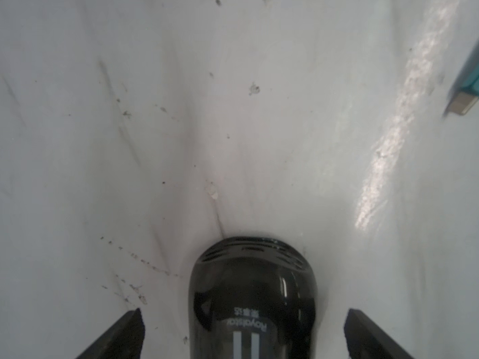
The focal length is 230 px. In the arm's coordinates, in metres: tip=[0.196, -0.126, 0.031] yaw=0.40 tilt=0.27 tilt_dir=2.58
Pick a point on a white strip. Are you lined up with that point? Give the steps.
White strip: pixel (254, 335)
Spot straight below the gripper: (245, 324)
Gap right in the image ≈ 0.005 m
Gap up in the image ≈ 0.001 m
Image right, in the arm's axes = (cos(yaw), sin(yaw)) = (cos(0.40), sin(0.40)) = (0.921, 0.389)
Image up, in the arm's axes = (-sin(yaw), cos(yaw)) = (-0.389, 0.921)
Move = gap right × image right + gap up × image up = 0.005 × (0.921, 0.389) + 0.001 × (-0.389, 0.921) = (0.004, 0.003) m
New position = tip + move = (0.196, -0.126) + (0.004, 0.003) = (0.200, -0.123) m
Distance to move = √(0.004² + 0.003²) = 0.005 m
Lined up (within 0.02 m)? 0.005 < 0.02, so yes
